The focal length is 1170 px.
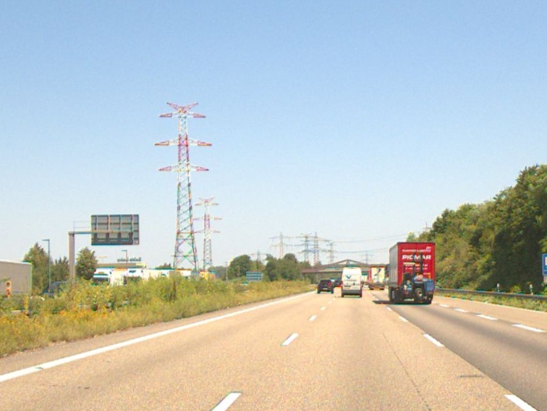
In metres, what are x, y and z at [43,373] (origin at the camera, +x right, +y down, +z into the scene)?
(-3.71, 2.59, 19.17)

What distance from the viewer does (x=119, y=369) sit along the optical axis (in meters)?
19.8

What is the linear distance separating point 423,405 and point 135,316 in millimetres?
24234

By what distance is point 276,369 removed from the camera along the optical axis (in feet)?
64.6

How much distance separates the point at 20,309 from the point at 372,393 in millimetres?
15944

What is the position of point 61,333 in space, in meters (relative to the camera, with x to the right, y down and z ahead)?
(-5.05, 2.91, 28.31)

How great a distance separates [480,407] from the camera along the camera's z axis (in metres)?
13.9

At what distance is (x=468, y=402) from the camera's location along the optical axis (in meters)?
14.4

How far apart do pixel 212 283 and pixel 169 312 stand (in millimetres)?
23577

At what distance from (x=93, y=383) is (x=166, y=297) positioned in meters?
32.1

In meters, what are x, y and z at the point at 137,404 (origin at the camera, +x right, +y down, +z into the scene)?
(-1.66, 2.32, 14.35)

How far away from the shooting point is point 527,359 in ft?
72.7

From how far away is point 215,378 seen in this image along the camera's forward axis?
18239 mm

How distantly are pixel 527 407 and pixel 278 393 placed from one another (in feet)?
11.1

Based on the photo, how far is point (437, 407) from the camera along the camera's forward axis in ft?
45.5

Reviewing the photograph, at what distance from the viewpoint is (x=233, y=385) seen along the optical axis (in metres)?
16.7

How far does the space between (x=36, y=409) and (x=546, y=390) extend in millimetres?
6936

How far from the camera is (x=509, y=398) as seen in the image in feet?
48.8
